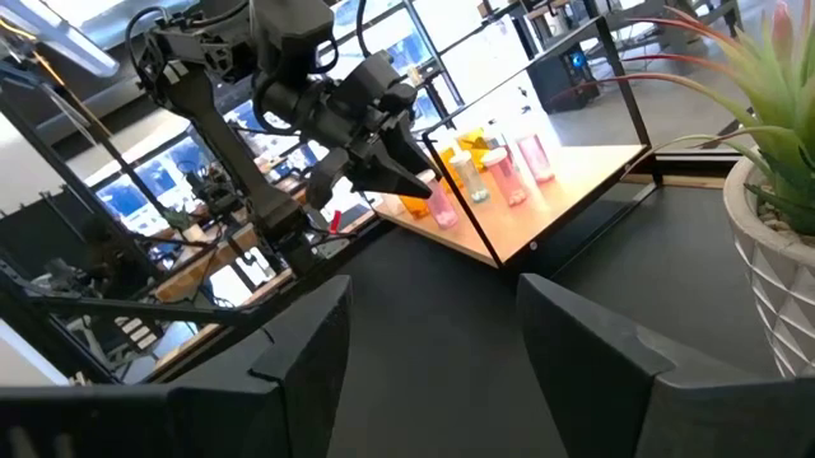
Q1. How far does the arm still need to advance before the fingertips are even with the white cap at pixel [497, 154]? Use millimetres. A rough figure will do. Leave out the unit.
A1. 414

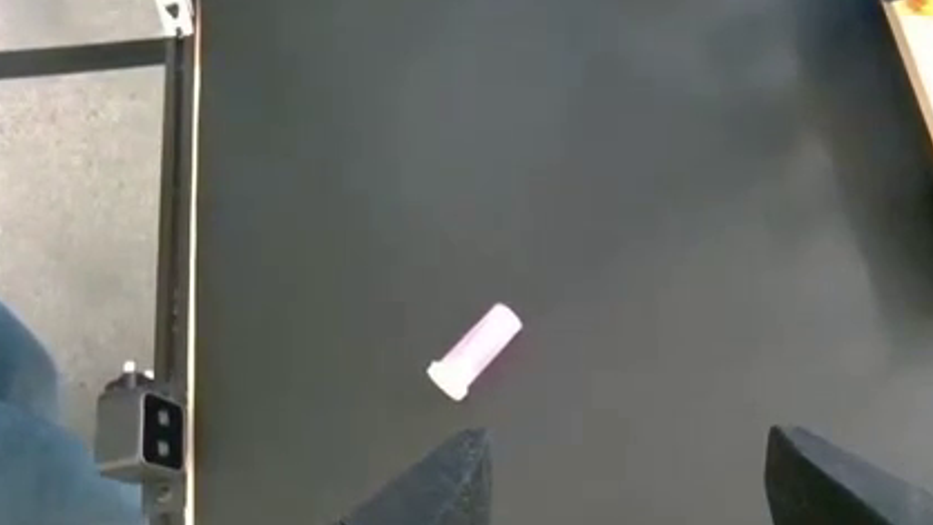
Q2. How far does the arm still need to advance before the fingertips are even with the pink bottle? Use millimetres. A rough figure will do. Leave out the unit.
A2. 317

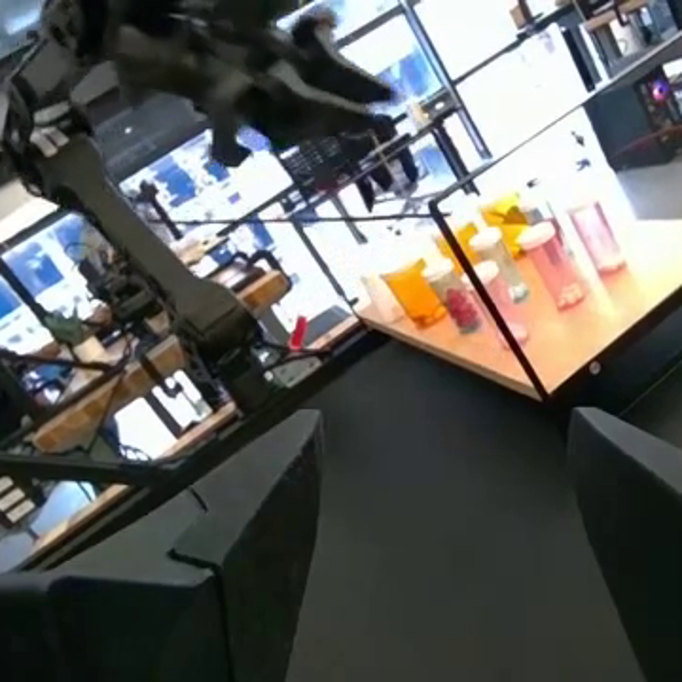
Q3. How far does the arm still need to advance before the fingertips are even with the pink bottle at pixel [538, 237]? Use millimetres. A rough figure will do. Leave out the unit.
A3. 412

